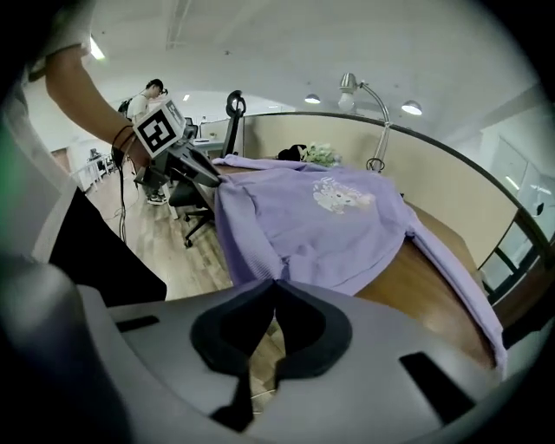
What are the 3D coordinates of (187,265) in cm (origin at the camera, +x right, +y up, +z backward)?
(-67.4, -37.1, -84.2)

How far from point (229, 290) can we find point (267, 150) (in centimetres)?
101.6

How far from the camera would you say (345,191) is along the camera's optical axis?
31.5 cm

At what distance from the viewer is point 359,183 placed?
357 millimetres

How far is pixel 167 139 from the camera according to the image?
0.151m

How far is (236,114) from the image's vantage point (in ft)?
2.157

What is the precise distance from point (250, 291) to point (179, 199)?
0.953m

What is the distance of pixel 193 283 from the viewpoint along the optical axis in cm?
75.1

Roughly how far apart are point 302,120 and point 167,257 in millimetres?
1368

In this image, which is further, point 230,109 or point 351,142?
point 230,109

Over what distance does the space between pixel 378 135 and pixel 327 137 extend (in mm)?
247

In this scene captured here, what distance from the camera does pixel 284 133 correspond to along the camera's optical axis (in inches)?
30.04

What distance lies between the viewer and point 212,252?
98.0 cm

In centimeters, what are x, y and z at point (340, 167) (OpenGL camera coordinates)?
(24.7, 19.1, -46.2)

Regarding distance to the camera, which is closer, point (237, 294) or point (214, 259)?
point (237, 294)

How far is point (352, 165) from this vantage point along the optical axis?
538mm

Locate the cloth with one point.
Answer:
(321, 217)

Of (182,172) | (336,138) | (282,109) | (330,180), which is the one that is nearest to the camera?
(182,172)
